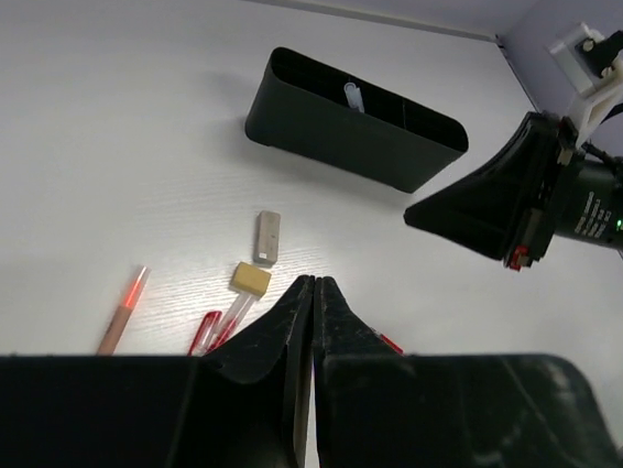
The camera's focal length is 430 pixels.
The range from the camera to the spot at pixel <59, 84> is 419 millimeters.
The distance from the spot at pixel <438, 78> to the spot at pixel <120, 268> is 573 millimeters.
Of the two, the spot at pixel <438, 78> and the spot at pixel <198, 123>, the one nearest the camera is the spot at pixel <198, 123>.
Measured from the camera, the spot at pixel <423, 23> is 770 millimeters away.
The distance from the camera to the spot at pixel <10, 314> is 321 millimeters.
